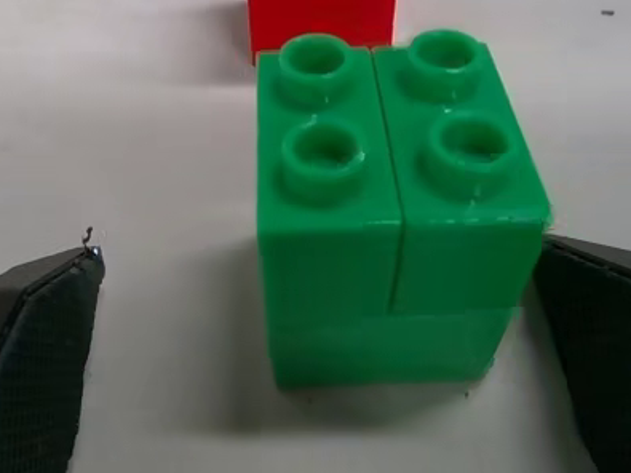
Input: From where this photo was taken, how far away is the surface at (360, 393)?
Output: About 9.5 cm.
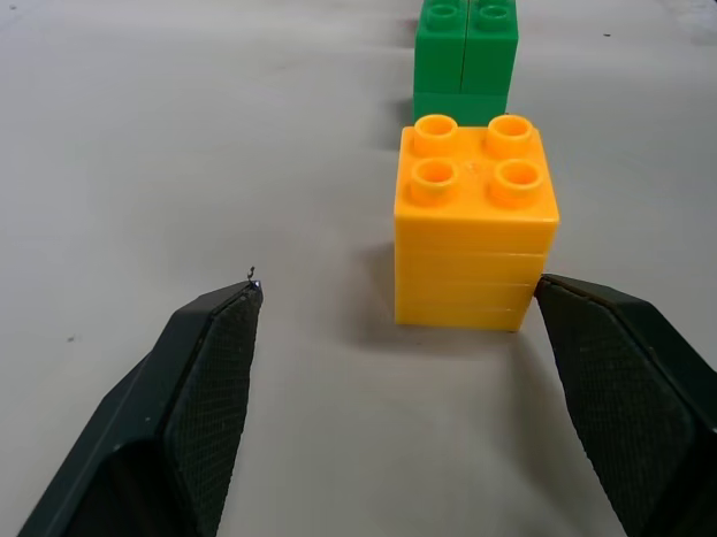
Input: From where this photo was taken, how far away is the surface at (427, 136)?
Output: About 9.4 cm.
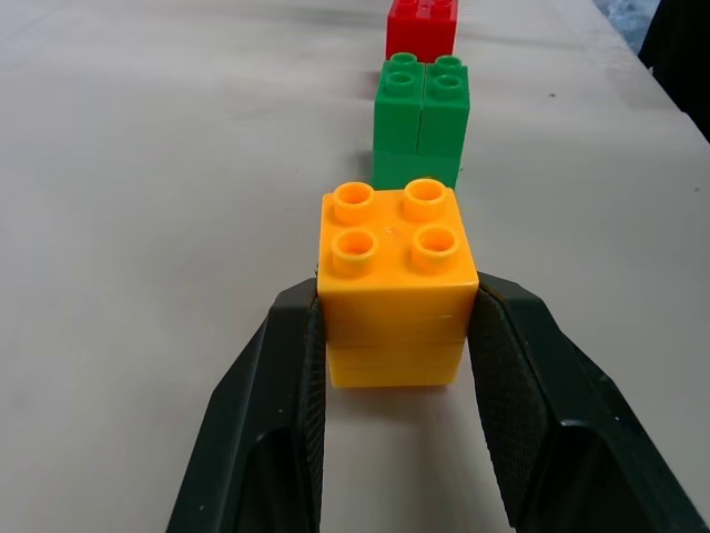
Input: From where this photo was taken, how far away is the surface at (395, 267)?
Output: About 8.9 cm.
